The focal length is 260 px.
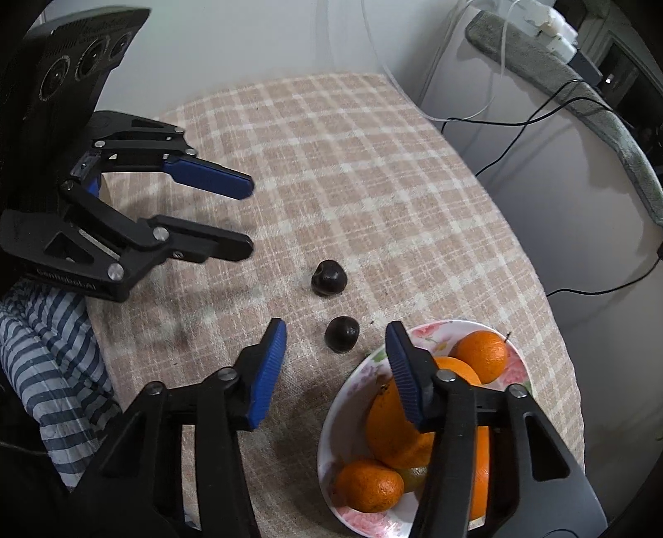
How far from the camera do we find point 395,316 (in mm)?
193

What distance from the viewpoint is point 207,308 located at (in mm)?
173

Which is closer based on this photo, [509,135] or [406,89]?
[509,135]

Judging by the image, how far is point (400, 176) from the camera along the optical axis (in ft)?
0.820

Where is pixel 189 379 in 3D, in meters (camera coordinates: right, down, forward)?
(-0.105, 0.087, 0.149)

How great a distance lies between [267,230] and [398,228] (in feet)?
0.375

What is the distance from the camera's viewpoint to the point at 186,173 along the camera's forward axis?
5.02 inches

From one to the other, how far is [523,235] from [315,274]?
0.397 metres

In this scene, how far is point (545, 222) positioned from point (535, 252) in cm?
6.0

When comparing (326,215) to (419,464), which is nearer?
(419,464)

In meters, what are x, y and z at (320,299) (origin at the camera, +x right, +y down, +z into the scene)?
(-0.010, 0.029, 0.190)

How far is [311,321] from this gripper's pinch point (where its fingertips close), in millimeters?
56

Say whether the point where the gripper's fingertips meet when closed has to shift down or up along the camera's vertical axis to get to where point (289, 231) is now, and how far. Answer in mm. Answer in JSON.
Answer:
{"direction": "up", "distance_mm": 61}

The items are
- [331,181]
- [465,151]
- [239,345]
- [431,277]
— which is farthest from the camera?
[465,151]

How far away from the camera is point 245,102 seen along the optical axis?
0.277 m

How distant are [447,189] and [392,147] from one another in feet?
0.257

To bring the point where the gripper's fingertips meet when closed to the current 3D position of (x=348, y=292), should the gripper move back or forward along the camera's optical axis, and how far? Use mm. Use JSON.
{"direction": "forward", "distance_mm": 67}

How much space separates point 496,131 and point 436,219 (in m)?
0.277

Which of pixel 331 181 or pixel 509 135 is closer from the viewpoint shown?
pixel 331 181

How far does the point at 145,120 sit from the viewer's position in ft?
0.388

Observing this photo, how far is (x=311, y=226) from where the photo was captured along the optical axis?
21.4 centimetres

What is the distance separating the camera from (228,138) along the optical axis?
24.3 centimetres

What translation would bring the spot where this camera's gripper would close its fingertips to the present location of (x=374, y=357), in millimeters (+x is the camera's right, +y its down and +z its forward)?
(24, 22, 17)

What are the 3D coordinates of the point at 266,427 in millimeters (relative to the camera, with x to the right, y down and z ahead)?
(-46, 116, 145)

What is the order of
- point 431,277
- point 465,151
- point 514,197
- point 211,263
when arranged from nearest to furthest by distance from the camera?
point 211,263 → point 431,277 → point 514,197 → point 465,151

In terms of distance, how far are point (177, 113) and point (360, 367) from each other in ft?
1.212

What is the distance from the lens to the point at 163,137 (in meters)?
0.125
